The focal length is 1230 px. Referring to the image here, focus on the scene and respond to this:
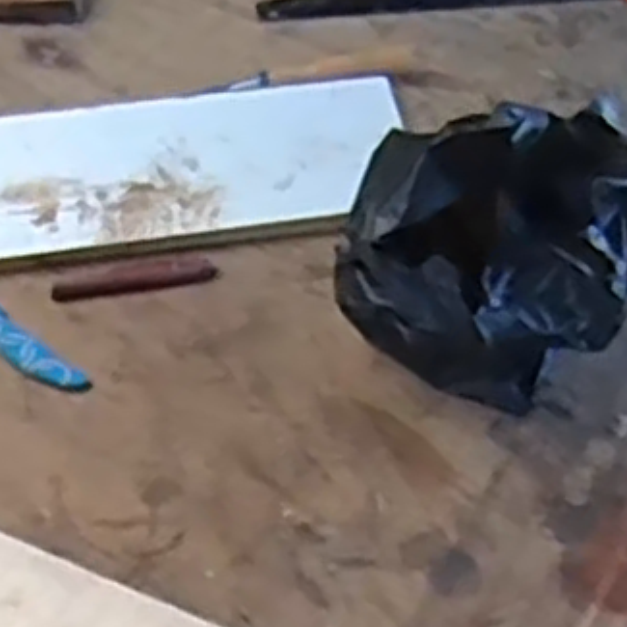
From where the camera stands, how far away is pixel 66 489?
727 mm

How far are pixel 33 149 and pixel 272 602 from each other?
1.235ft

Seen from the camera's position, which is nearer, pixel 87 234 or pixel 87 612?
pixel 87 612

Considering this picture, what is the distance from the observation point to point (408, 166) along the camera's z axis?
0.656 m

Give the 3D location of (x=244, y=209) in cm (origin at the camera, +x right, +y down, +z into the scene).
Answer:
(-4.8, -7.2, 84.9)

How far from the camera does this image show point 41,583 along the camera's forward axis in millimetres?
570

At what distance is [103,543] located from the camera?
2.315 ft

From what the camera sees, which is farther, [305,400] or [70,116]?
[70,116]

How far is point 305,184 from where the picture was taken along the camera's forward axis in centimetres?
86.1

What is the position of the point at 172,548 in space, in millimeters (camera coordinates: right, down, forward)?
(-80, 133, 701)

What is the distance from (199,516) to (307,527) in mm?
63

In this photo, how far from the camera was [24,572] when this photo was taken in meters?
0.574

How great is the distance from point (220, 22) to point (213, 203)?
0.218 m

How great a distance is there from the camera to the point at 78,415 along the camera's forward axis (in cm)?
75.6

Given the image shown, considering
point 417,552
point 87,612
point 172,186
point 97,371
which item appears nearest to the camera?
point 87,612

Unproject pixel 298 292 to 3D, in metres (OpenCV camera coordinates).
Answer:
(-0.010, -0.014, 0.815)

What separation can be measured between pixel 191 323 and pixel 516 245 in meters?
0.221

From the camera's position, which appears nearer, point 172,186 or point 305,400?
point 305,400

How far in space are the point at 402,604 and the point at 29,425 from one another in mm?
249

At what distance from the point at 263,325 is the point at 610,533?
251 mm

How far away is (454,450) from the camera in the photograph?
29.35 inches

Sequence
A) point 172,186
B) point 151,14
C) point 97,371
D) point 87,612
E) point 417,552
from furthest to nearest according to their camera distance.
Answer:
1. point 151,14
2. point 172,186
3. point 97,371
4. point 417,552
5. point 87,612

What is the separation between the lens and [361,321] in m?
0.753
